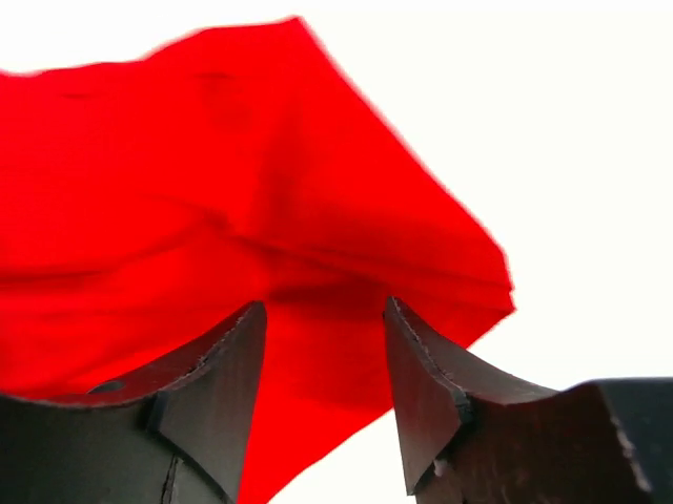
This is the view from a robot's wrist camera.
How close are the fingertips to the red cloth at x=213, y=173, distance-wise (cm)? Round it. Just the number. 7
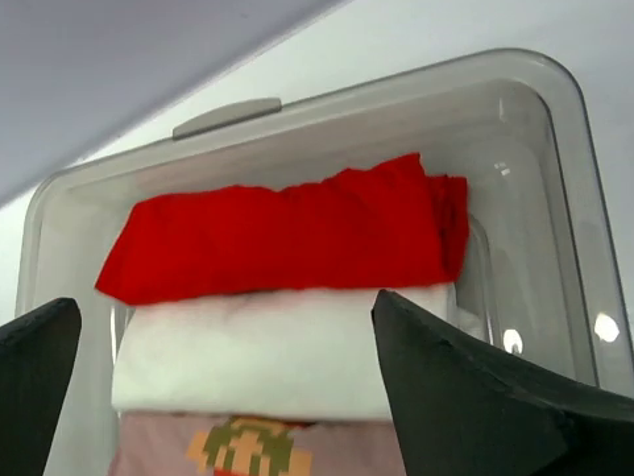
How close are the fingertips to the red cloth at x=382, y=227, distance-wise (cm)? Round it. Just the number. 19
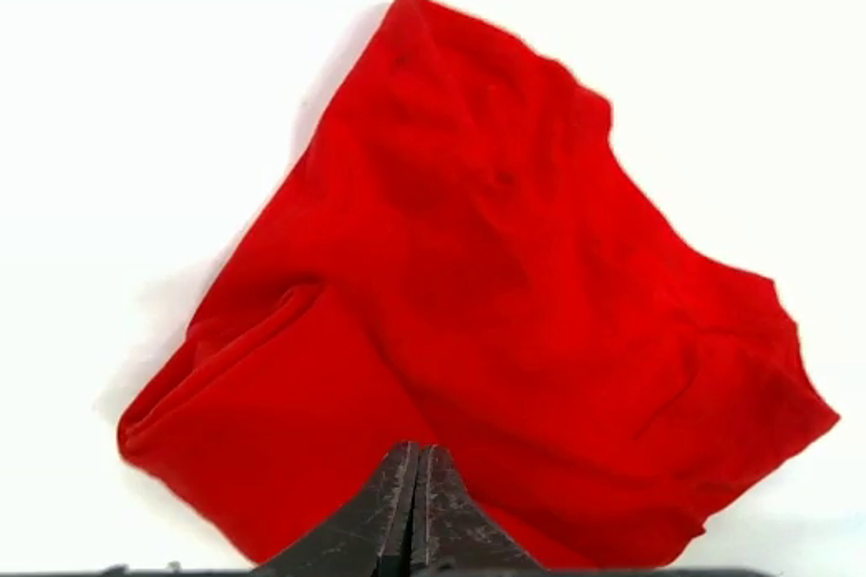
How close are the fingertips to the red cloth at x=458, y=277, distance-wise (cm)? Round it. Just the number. 12
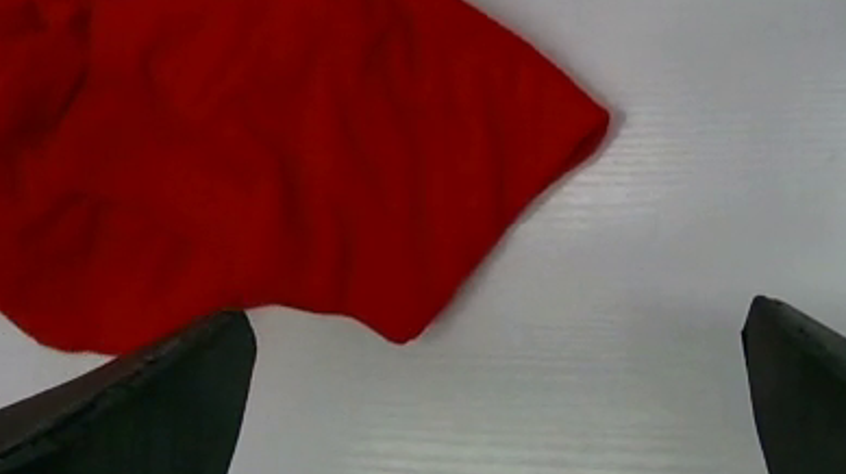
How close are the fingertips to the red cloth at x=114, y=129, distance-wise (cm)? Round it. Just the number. 27
